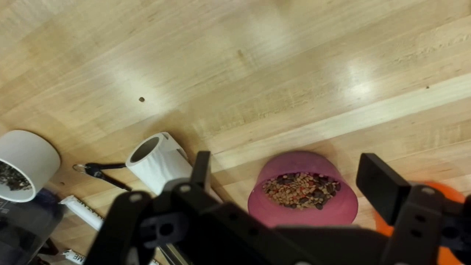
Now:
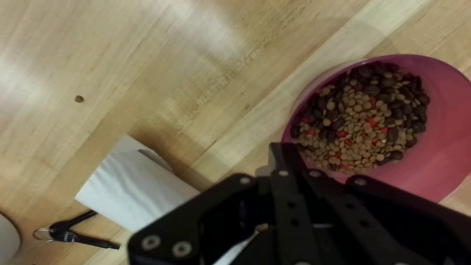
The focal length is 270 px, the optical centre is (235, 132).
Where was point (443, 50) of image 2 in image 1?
[376, 150]
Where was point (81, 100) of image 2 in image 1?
[143, 100]
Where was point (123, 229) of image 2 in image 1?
[138, 180]
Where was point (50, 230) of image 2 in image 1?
[86, 167]
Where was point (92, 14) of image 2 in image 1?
[172, 57]
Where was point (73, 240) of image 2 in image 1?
[100, 177]
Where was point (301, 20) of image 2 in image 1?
[302, 107]
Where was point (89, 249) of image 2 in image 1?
[108, 185]
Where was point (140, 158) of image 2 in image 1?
[175, 154]
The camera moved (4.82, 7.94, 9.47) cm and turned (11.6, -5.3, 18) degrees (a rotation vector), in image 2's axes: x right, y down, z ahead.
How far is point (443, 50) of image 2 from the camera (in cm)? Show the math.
Match in image 1: (376, 150)
Lens distortion: small
Corrected for the turn = (376, 150) rotated by (-11.6, 5.3, -18) degrees = (420, 155)
Disparity in y = 155 − 50 = 105 px
Pixels from centre = 155 − 132 = 23 px
Depth = (focal length × move down − pixels from centre × move ahead) ÷ disparity = (270 × 7.94 − 23 × 9.47) ÷ 105 = (2143.8 − 217.81) ÷ 105 = 1925.99 ÷ 105 = 18.3 cm
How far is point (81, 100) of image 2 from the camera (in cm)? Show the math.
Match in image 1: (143, 100)
Lens distortion: small
Corrected for the turn = (143, 100) rotated by (-11.6, 5.3, -18) degrees = (172, 180)
Disparity in x = 172 − 81 = 91 px
Pixels from centre = 172 − 235 = -63 px
Depth = (focal length × move right − pixels from centre × move ahead) ÷ disparity = (270 × 4.82 − (-63) × 9.47) ÷ 91 = (1301.4 − (-596.61)) ÷ 91 = 1898.01 ÷ 91 = 20.9 cm
